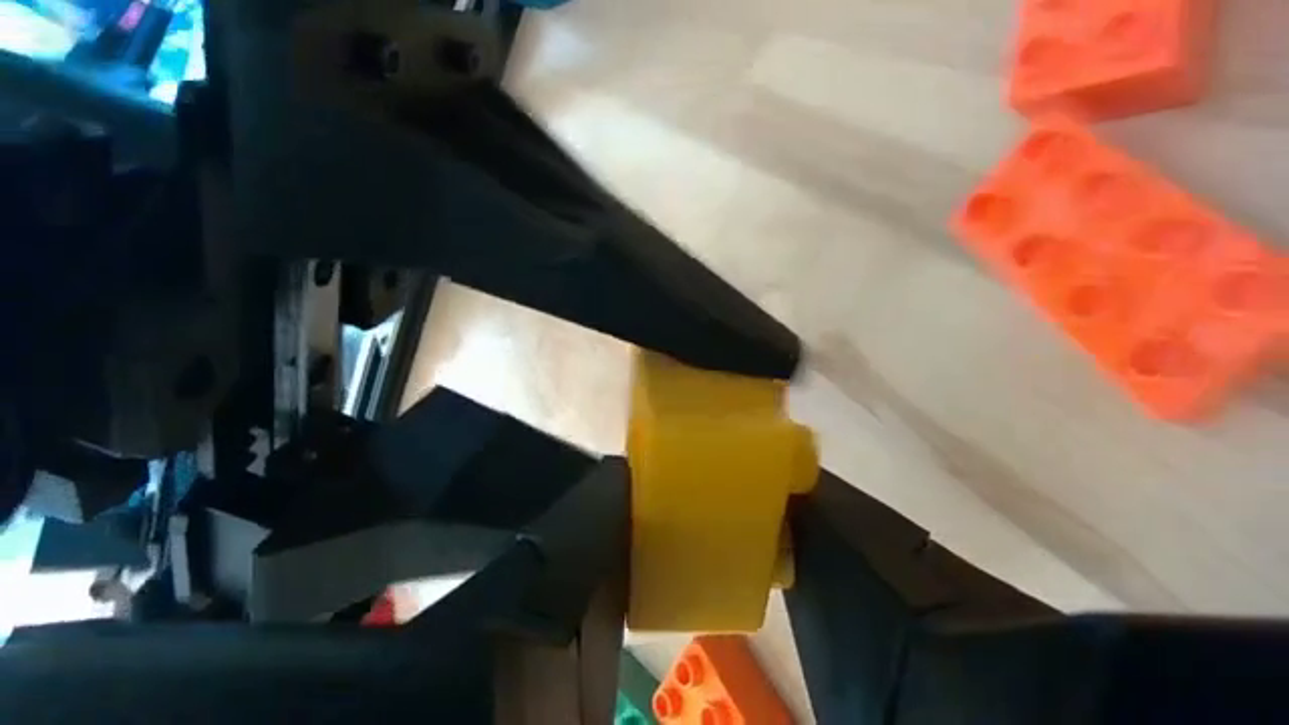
Pushing the small yellow block at x=722, y=456 to the orange brick at x=1112, y=53 moves it, in depth from the camera, farther
Since the small yellow block at x=722, y=456 won't move, the orange block at x=1157, y=282 must go to the left in the image to meet it.
The orange brick at x=1112, y=53 reaches the orange block at x=1157, y=282 after moving, by the camera's directions, 0 cm to the right, 5 cm down and 1 cm back.
